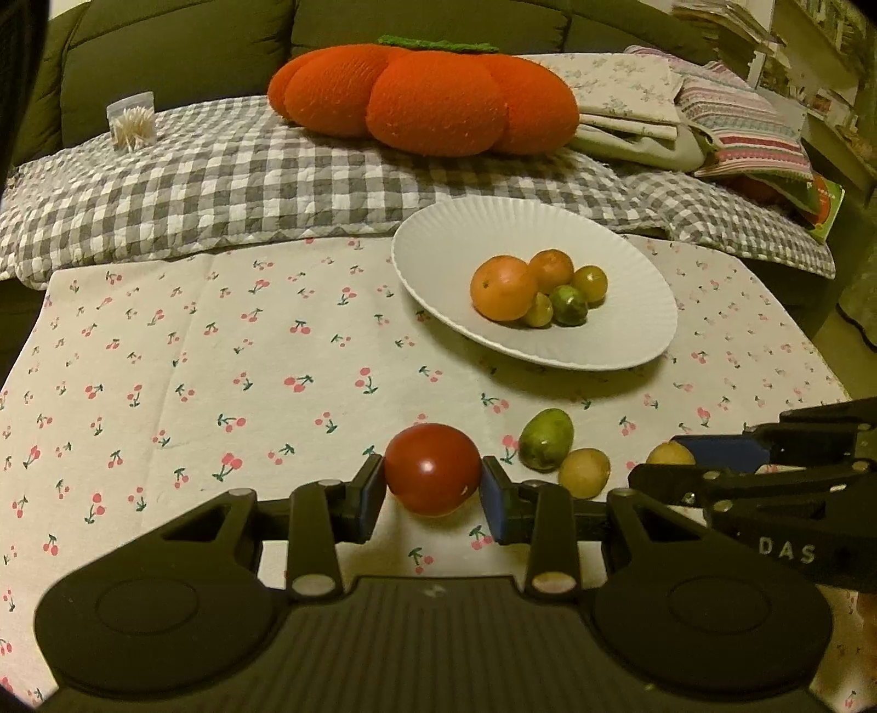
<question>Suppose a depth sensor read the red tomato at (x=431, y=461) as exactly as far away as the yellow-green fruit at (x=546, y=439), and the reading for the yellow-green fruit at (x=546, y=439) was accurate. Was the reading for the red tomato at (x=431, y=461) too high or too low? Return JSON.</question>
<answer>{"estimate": "too high"}</answer>
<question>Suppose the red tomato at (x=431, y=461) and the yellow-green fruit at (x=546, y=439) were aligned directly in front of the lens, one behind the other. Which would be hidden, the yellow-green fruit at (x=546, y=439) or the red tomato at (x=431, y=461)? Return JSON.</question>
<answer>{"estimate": "the yellow-green fruit"}</answer>
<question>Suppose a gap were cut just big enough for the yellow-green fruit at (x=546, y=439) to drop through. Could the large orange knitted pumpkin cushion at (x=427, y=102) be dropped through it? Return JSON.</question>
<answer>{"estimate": "no"}</answer>
